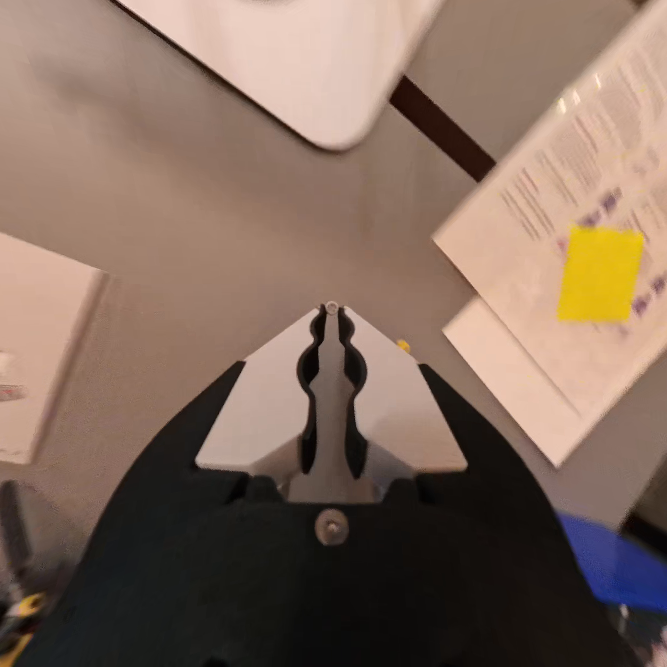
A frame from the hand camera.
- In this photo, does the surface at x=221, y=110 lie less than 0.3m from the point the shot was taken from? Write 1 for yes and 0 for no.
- 1
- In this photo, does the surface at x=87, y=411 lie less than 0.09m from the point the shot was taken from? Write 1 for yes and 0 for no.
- 0
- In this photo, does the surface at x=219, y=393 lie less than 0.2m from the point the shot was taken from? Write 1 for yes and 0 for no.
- 1
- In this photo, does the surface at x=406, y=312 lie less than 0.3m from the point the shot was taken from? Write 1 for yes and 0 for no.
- 1
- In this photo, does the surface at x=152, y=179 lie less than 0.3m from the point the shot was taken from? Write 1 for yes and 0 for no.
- 1
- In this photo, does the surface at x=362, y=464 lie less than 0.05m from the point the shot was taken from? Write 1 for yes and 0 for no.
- 0
